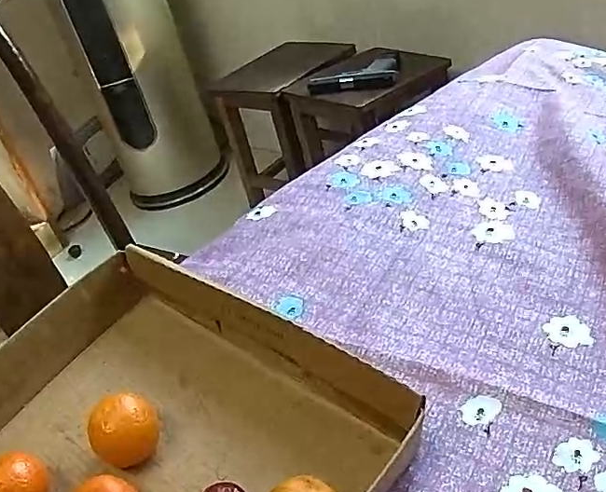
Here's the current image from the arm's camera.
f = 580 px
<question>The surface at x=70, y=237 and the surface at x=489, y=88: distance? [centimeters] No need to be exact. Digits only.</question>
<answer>181</answer>
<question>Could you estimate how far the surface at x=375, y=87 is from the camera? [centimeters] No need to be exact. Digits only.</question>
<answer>130</answer>
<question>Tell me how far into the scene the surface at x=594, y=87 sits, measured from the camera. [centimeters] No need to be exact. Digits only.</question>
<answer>51</answer>
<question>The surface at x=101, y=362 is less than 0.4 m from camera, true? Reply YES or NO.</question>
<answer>YES</answer>
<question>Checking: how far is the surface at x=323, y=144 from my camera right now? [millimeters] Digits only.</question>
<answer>1503</answer>
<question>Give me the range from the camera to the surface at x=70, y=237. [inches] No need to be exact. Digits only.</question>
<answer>79</answer>
